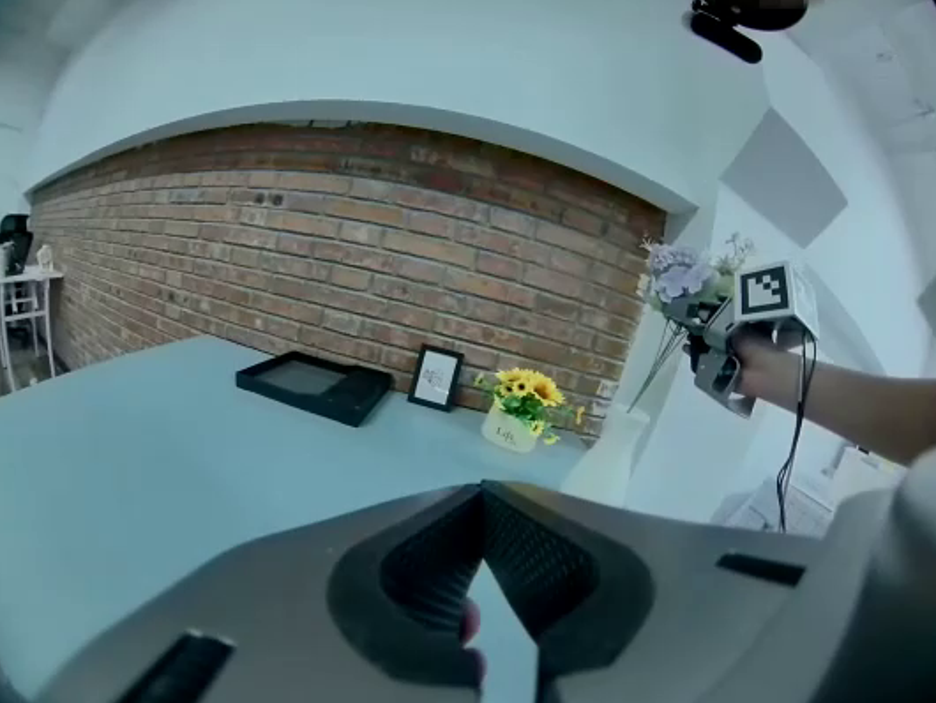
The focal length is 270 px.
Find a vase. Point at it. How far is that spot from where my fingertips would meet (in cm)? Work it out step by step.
Where the fingertips would meet: at (497, 473), depth ≈ 11.0 cm
Vase: at (502, 430), depth ≈ 56.0 cm
Forward = object depth − fingertip depth = 56.0 − 11.0 = 45.0 cm
Right of the fingertips ≈ 4.1 cm
Down from the fingertips ≈ 11.8 cm
Distance = √(forward² + right² + down²) = √(45.0² + 4.1² + 11.8²) = 46.7 cm
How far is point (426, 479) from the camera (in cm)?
41.3
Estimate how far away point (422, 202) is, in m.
0.614
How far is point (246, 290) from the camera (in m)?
0.641
